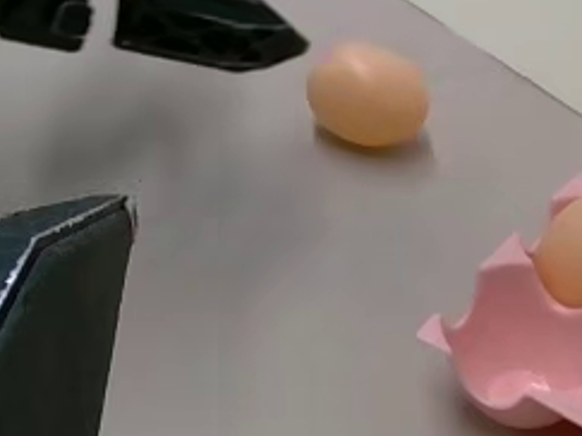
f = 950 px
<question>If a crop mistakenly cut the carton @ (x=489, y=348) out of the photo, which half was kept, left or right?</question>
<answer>left</answer>
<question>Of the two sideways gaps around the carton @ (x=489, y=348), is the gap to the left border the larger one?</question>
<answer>yes</answer>
